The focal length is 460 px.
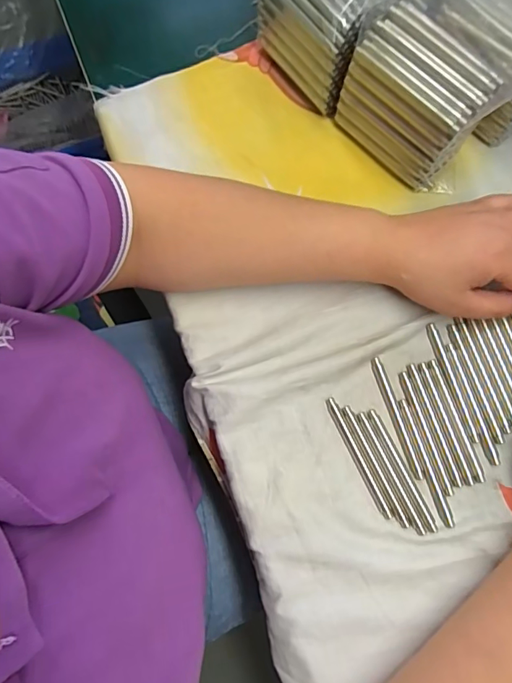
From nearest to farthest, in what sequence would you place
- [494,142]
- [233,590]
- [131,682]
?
[131,682] < [494,142] < [233,590]

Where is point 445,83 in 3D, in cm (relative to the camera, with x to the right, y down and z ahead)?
(13.0, -17.7, 31.8)

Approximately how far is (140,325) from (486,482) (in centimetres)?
41.2

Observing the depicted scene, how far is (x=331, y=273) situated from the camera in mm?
345

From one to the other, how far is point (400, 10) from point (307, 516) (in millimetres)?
366

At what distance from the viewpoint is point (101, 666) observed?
0.723 feet

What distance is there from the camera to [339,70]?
0.355 meters

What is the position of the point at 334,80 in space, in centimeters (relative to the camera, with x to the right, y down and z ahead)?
(6.2, -20.6, 36.7)

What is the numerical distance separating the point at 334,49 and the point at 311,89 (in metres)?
0.057

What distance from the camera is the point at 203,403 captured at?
1.180ft

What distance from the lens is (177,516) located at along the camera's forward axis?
32.4cm

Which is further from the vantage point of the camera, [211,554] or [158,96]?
[211,554]

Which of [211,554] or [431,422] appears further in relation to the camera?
[211,554]

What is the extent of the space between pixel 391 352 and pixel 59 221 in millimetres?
251

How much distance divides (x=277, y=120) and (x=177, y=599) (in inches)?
15.03

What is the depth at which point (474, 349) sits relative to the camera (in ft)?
1.173

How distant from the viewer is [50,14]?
109.3 cm

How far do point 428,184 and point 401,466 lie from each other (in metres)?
0.233

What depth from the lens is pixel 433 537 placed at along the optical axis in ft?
1.085

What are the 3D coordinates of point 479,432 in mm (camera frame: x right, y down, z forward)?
(167, 68, 346)

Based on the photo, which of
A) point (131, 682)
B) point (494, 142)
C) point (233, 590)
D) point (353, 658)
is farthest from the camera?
point (233, 590)

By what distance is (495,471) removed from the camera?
0.343 m

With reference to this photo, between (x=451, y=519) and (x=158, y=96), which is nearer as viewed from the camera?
(x=451, y=519)
